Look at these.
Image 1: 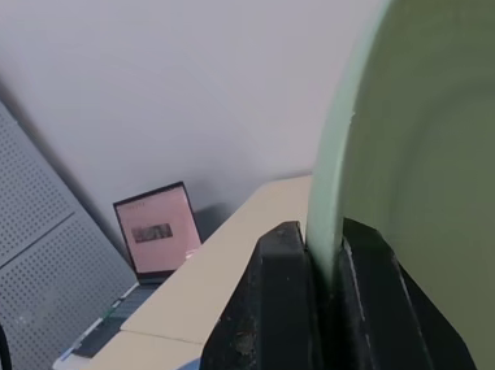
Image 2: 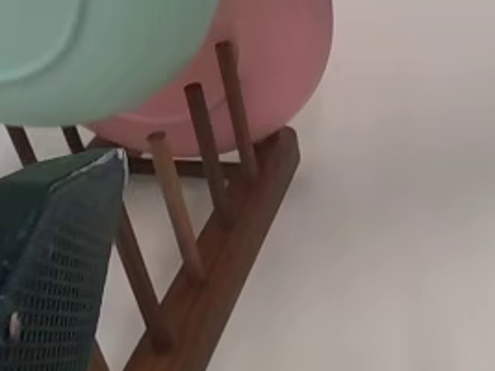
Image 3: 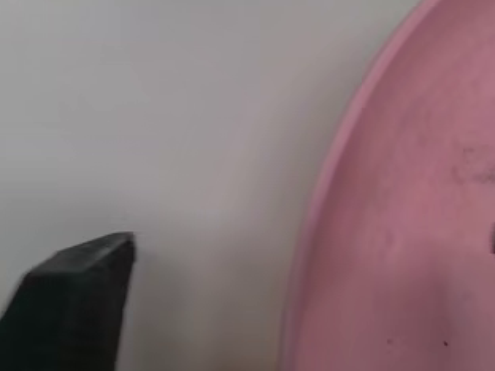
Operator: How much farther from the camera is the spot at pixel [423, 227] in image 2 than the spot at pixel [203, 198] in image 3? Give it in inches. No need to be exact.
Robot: 9 inches
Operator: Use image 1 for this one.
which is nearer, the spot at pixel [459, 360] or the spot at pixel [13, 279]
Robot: the spot at pixel [459, 360]
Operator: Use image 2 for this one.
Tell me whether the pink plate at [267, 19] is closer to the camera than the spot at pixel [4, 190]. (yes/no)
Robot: no
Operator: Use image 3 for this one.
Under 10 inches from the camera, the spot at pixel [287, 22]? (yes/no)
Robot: yes
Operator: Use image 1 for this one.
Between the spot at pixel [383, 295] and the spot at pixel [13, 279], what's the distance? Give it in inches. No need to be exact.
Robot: around 53 inches
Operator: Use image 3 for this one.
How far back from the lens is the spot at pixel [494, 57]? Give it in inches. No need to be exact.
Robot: around 5 inches
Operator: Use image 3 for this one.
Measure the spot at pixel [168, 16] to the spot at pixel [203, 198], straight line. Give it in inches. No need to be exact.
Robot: around 2 inches
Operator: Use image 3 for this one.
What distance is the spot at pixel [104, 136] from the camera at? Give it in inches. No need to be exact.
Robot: around 5 inches
